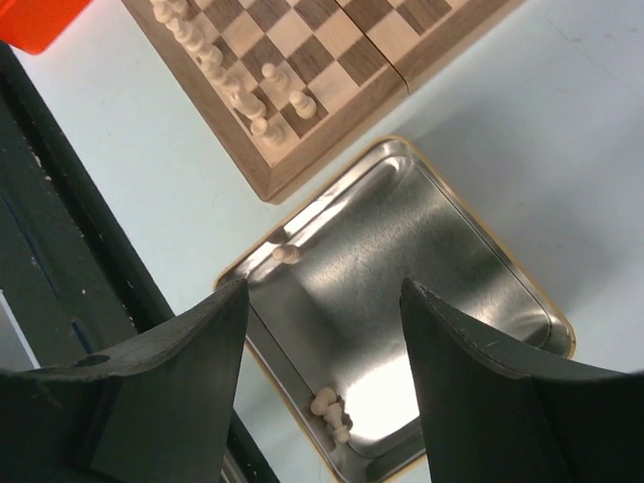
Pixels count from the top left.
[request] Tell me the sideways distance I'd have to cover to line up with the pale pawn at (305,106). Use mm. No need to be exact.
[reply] left: 15
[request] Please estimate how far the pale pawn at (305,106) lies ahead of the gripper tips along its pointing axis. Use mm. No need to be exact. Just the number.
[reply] 187
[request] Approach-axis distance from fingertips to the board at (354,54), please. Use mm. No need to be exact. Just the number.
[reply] 222
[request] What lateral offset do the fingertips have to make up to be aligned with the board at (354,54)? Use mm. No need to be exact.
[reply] right: 23
